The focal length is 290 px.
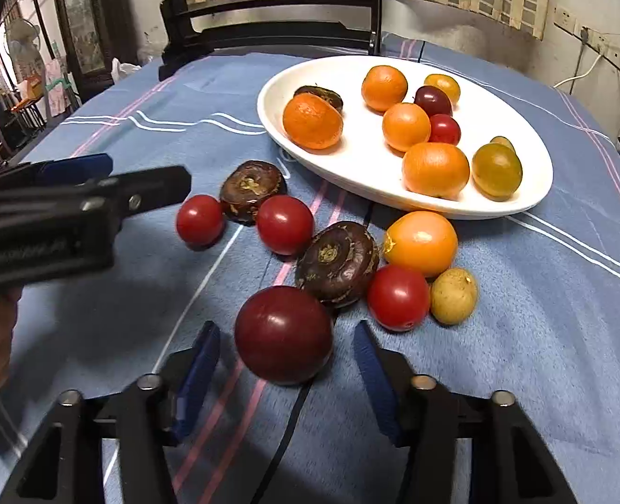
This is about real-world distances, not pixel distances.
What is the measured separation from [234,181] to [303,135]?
5.6 centimetres

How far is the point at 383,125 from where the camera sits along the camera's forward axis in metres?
0.19

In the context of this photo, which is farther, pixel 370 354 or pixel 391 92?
pixel 391 92

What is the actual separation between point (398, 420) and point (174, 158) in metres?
0.24

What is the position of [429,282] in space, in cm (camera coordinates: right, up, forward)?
(6.1, -1.5, 13.8)

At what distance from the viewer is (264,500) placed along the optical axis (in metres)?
0.09

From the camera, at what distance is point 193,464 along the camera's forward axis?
9.2cm

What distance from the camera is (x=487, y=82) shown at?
1.119 ft

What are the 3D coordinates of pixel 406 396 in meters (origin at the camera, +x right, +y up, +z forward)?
(0.029, -0.042, 0.073)

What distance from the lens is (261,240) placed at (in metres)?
0.15

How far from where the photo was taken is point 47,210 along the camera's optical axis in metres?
0.06

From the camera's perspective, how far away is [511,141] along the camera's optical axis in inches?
8.25

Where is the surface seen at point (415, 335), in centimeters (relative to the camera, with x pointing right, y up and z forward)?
(5.1, -4.0, 12.8)

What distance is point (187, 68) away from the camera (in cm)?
37.5

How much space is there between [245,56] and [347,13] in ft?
2.35

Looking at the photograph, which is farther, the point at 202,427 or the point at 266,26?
the point at 266,26

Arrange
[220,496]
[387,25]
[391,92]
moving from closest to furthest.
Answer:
1. [220,496]
2. [391,92]
3. [387,25]

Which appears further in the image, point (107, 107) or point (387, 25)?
point (387, 25)

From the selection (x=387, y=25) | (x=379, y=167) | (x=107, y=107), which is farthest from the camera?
(x=387, y=25)

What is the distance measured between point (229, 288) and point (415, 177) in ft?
0.40

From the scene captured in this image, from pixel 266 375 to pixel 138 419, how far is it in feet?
0.18

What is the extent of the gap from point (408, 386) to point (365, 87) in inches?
9.57

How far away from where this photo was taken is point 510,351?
11.9 cm
